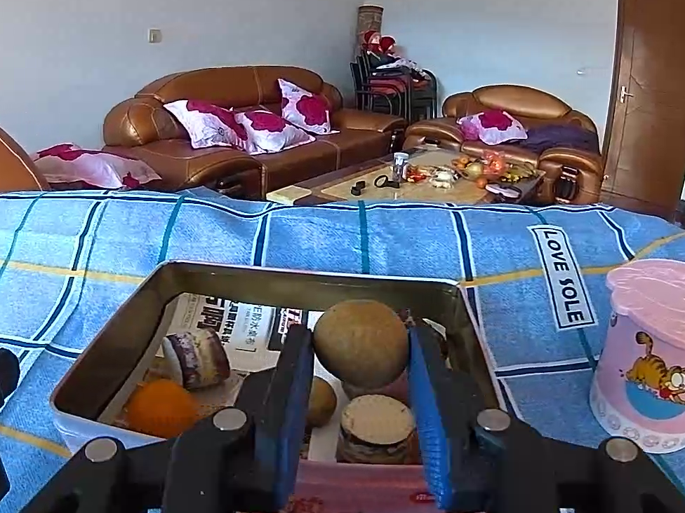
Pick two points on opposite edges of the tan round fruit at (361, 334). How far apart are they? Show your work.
Physical span ≈ 2.6 cm
Edges: (361, 299), (361, 391)
Span in the image = 391 - 299 = 92 px
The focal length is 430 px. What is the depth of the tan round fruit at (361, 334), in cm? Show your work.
Distance from the camera = focal length * physical span / span in the image = 430 * 2.6 / 92 = 12.2 cm
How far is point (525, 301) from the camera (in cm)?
30.2
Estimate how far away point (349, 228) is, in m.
0.34
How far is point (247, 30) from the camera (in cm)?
306.0
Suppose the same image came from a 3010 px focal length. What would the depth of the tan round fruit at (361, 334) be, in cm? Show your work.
Distance from the camera = focal length * physical span / span in the image = 3010 * 2.6 / 92 = 85.1 cm
